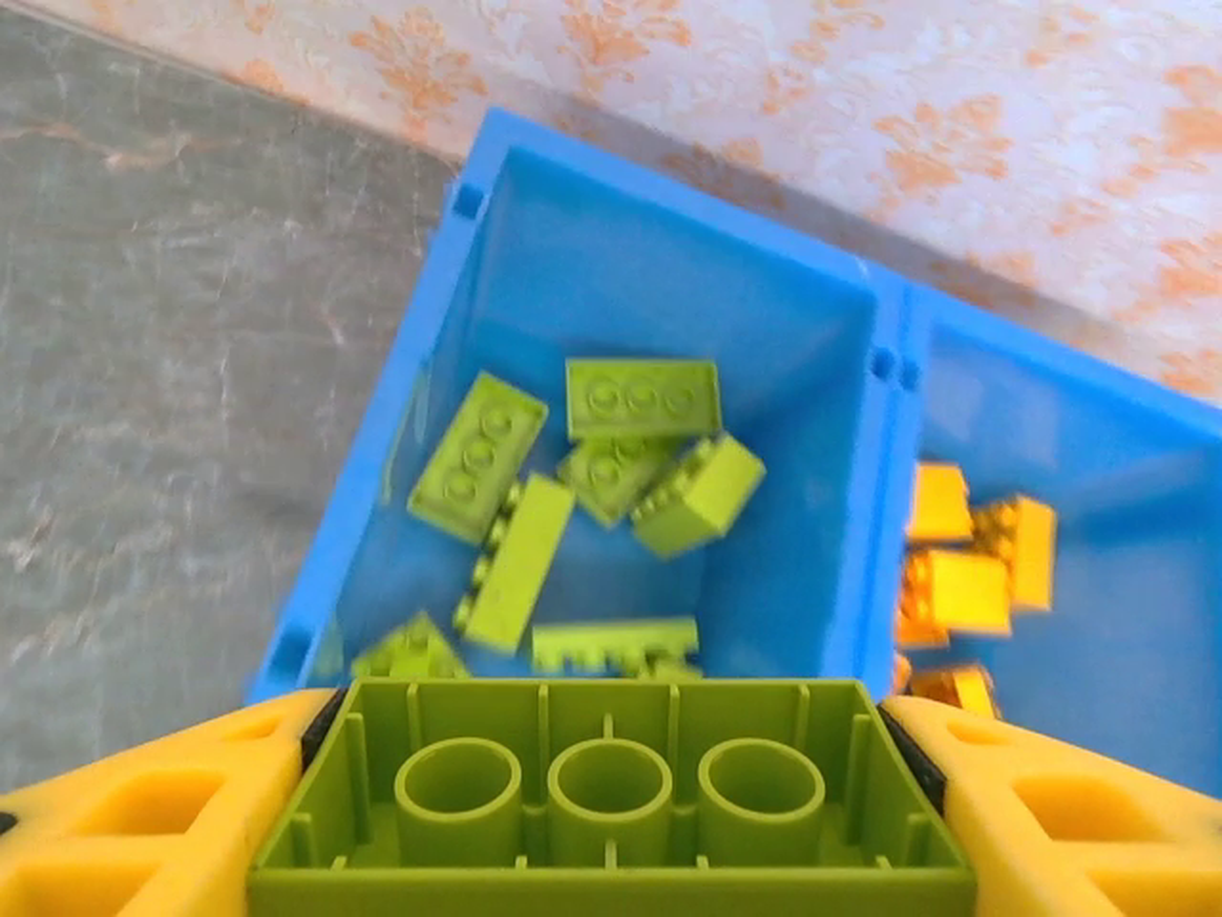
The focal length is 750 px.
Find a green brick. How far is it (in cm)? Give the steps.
Position in the image: (611, 765)
Endpoints: (291, 797), (927, 797)
Apparent span = 927 - 291 = 636 px
Actual span ~ 6.2 cm
Distance from the camera = focal length * actual span / apparent span = 750 * 6.2 / 636 = 7.3 cm
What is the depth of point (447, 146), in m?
0.355
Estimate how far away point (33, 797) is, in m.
0.066
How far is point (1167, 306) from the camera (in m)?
0.365
